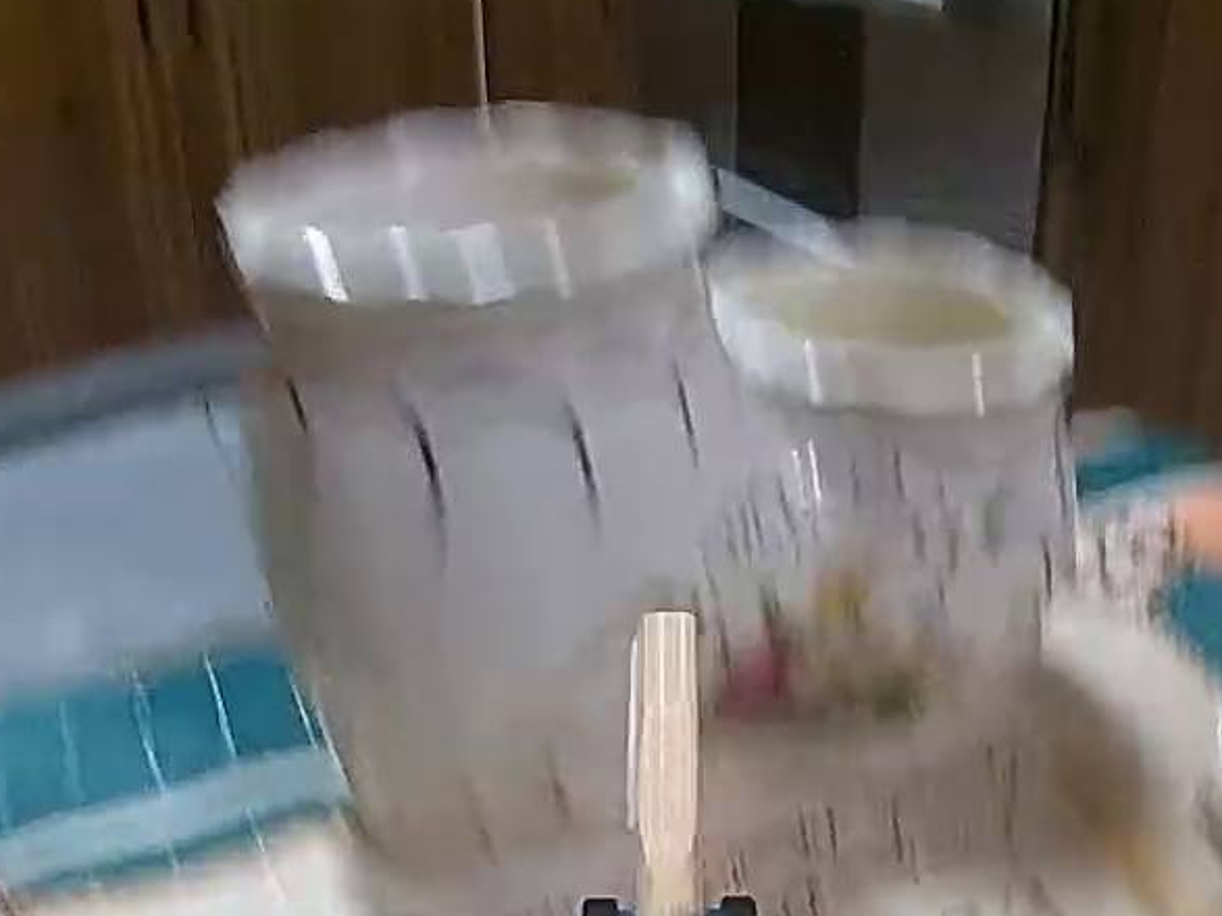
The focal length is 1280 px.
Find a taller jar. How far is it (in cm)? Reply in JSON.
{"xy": [492, 411], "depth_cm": 19.1}
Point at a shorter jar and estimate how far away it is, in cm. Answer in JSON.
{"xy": [885, 561], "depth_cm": 24.0}
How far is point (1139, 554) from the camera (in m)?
0.352
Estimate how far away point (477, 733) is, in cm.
21.9
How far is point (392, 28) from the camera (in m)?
1.480
